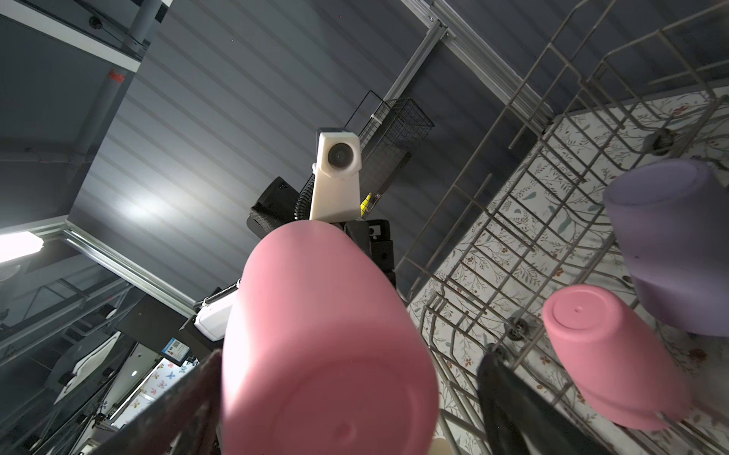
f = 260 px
Lining the jaws up with the pink cup seen at x=628, y=380 requires a translation of 216 millimetres to the right and 105 millimetres down.
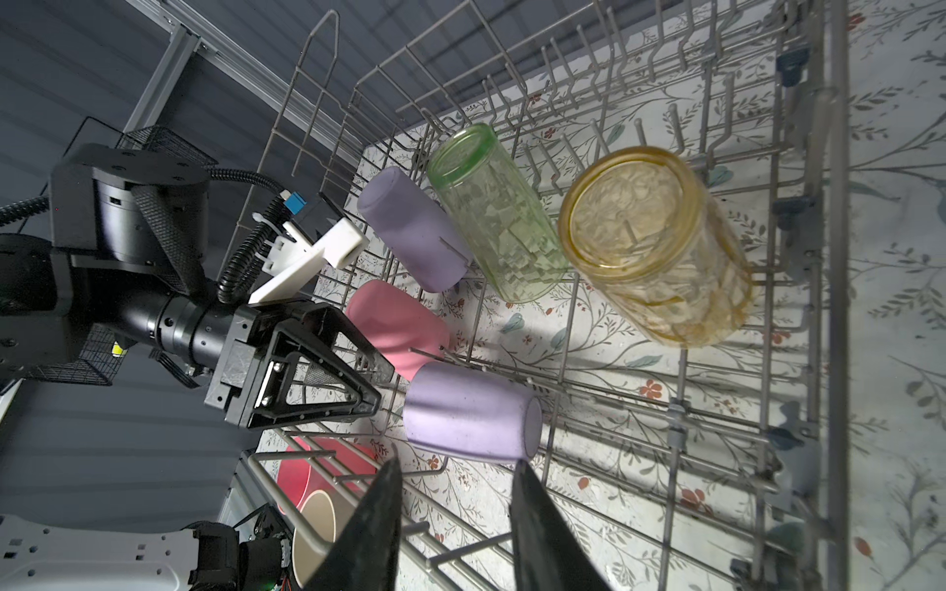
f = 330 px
Lining the jaws up with the lilac plastic tumbler seen at x=405, y=216 requires a translation of 56 millimetres to the left and 1 millimetre up.
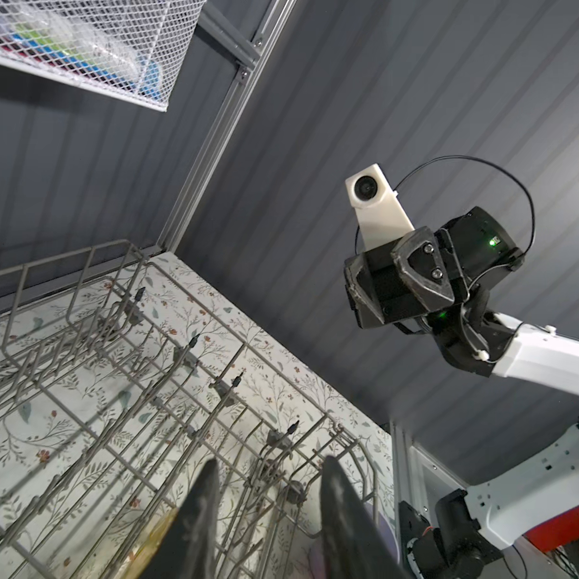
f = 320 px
Lining the jaws up with the dish rack seen at x=93, y=501 requires a translation of 194 millimetres to the left and 270 millimetres down.
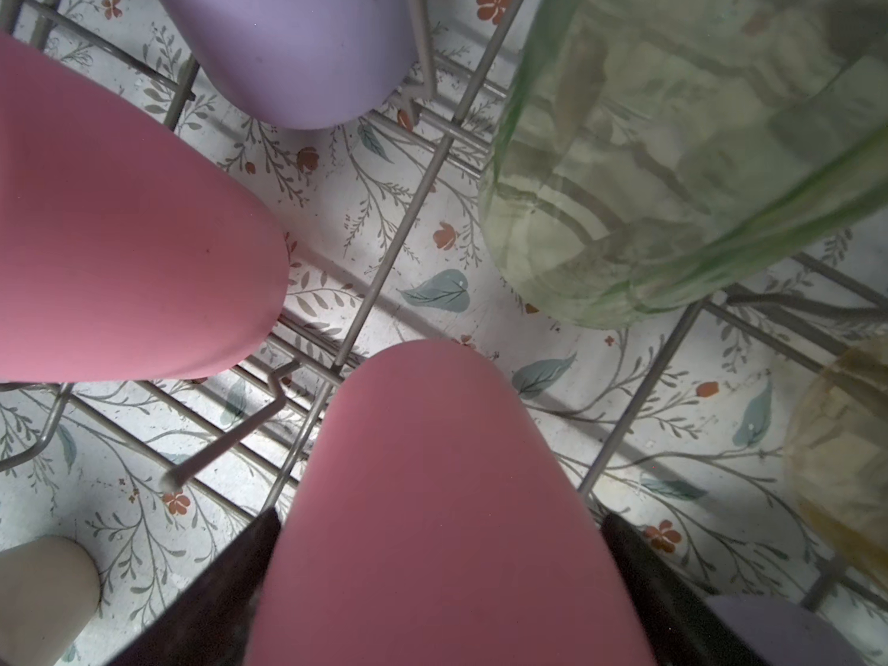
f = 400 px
Lining the jaws up with the pink plastic tumbler seen at x=88, y=259 requires a translation of 71 millimetres to the left and 61 millimetres up.
